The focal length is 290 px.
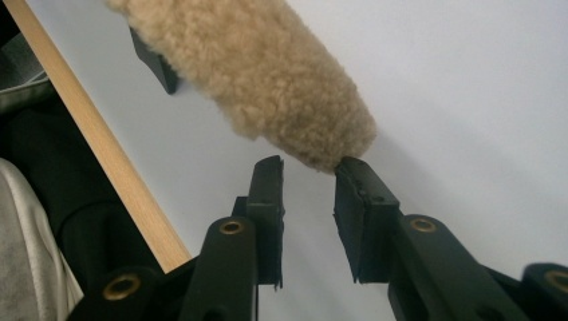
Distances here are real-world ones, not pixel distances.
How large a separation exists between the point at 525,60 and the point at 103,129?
280mm

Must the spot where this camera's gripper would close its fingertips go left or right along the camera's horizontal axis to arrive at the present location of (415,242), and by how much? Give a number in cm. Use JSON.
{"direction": "right", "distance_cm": 2.0}

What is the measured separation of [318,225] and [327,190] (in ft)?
0.07

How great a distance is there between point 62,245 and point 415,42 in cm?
29.5

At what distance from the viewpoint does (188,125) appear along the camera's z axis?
194 millimetres

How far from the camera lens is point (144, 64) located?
8.47 inches

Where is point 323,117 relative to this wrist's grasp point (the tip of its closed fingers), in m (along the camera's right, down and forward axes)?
(0.001, -0.018, -0.037)

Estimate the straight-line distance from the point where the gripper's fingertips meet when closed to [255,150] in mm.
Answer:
75

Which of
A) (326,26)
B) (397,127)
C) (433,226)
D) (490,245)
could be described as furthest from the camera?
(326,26)

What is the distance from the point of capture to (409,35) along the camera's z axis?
193 mm

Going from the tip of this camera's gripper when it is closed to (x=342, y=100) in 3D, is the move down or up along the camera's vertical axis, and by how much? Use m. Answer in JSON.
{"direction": "up", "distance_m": 0.023}

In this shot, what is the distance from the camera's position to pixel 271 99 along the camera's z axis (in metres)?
0.08

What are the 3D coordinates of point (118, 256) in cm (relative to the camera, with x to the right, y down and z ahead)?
(-12.5, 7.3, 22.0)

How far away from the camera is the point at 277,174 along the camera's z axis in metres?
0.09

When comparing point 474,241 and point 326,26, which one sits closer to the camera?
point 474,241

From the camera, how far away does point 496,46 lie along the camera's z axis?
182mm

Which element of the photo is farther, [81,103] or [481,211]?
[81,103]

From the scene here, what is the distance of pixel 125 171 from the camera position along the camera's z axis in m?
0.19

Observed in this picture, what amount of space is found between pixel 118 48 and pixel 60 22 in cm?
6.9

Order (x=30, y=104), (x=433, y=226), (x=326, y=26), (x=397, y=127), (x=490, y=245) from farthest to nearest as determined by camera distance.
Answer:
(x=30, y=104), (x=326, y=26), (x=397, y=127), (x=490, y=245), (x=433, y=226)

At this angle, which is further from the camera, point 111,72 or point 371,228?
point 111,72

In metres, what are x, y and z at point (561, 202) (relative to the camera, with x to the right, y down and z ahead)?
(0.144, 0.022, 0.150)

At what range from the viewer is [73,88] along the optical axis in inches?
8.73

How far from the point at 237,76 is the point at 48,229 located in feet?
0.77

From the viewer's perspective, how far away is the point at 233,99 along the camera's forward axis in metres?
0.08

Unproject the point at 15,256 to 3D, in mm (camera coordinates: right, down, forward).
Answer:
(-185, 66, 200)

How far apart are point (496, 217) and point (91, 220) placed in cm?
27.2
